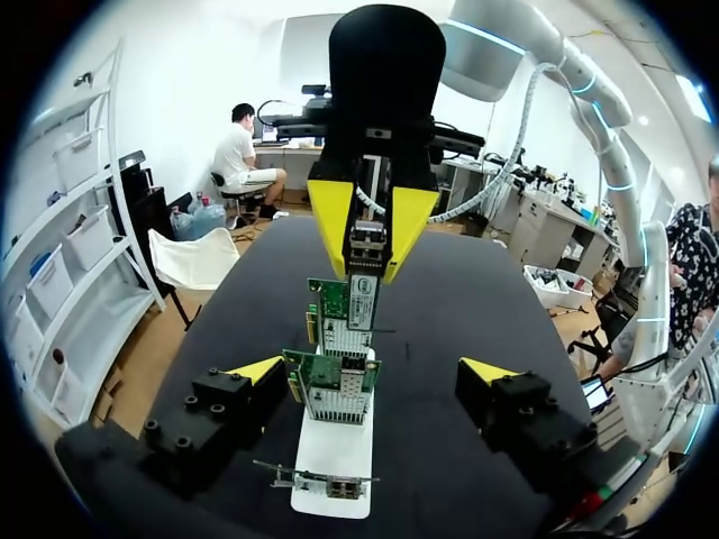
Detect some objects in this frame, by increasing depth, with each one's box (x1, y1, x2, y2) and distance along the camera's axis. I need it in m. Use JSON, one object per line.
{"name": "green circuit board", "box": [283, 349, 381, 392], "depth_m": 0.153}
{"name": "green circuit board", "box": [308, 278, 349, 320], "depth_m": 0.213}
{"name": "white chair", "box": [148, 228, 239, 331], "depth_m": 0.978}
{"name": "clear plastic water bottle", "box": [171, 207, 194, 241], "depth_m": 1.356}
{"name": "clear plastic water bottle", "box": [193, 197, 227, 239], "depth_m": 1.477}
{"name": "white storage bin", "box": [524, 265, 568, 309], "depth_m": 1.480}
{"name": "clear plastic water bottle", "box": [188, 191, 203, 216], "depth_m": 1.568}
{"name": "black office chair", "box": [210, 172, 266, 229], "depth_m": 2.404}

